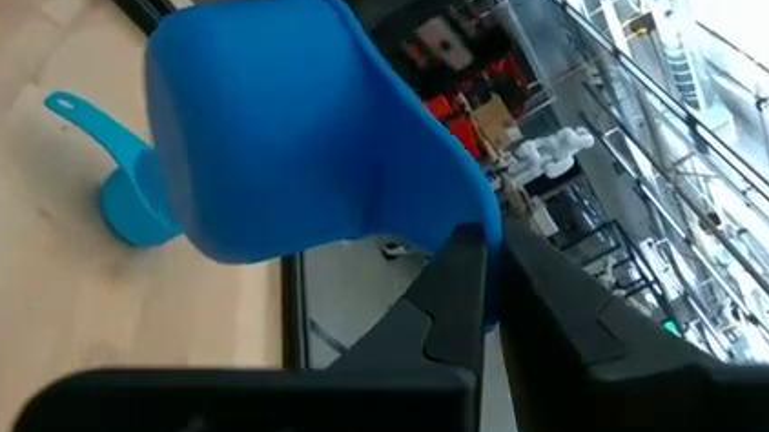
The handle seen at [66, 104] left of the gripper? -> yes
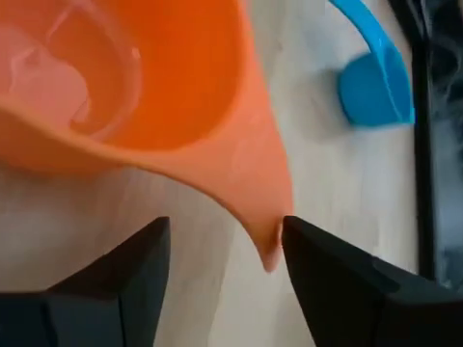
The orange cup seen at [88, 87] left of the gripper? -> yes
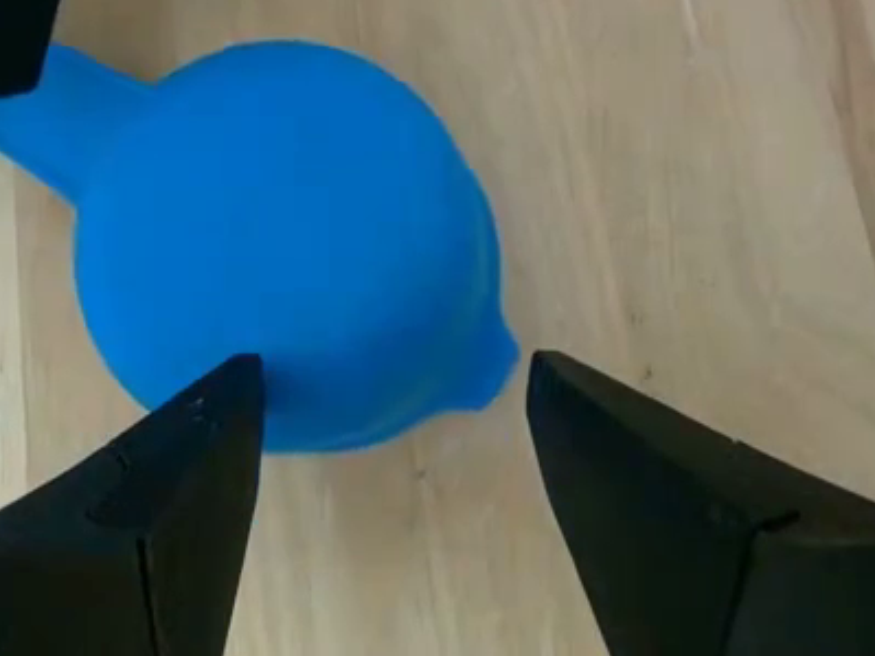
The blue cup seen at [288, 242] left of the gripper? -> yes
